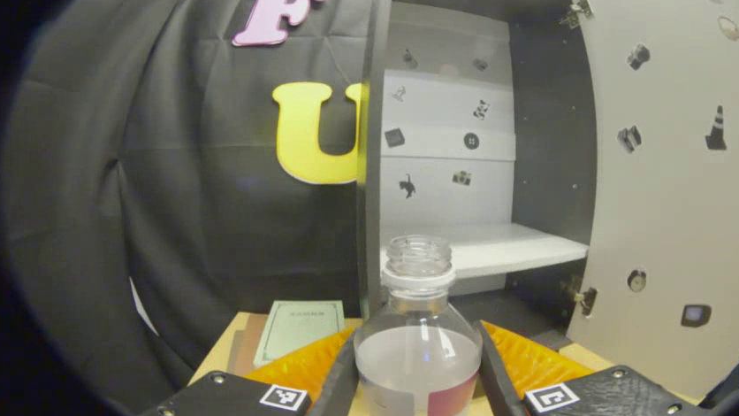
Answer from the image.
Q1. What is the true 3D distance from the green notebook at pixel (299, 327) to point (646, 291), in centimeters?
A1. 64.0 cm.

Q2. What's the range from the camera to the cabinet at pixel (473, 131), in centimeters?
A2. 60.7 cm.

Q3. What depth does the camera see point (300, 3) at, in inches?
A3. 28.2 in.

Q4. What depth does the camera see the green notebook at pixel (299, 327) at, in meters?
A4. 0.551 m.

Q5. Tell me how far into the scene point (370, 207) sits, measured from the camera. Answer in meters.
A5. 0.294 m.

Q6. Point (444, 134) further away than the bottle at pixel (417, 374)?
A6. Yes.

